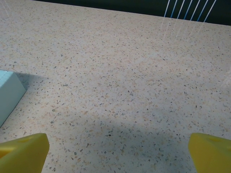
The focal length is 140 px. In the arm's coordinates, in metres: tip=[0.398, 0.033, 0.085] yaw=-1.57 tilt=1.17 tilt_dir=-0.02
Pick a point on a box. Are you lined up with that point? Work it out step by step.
Box: pixel (8, 93)
Where the gripper would land if it went straight down: (113, 166)
Error right in the picture: about -0.132 m
Error up in the picture: about 0.072 m
Picture right, in the arm's axes = (cos(yaw), sin(yaw)) = (cos(-1.57), sin(-1.57)) = (0.001, -1.000)
Picture up, in the arm's axes = (-sin(yaw), cos(yaw)) = (1.000, 0.001)
Move = error right * picture right + error up * picture up = -0.132 * (0.001, -1.000) + 0.072 * (1.000, 0.001) = (0.072, 0.132) m
New position = tip + move = (0.398, 0.033) + (0.072, 0.132) = (0.470, 0.165) m
Length of the move = sqrt(0.072^2 + 0.132^2) = 0.150 m
Lined up (within 0.02 m)? 0.150 >= 0.02, so no
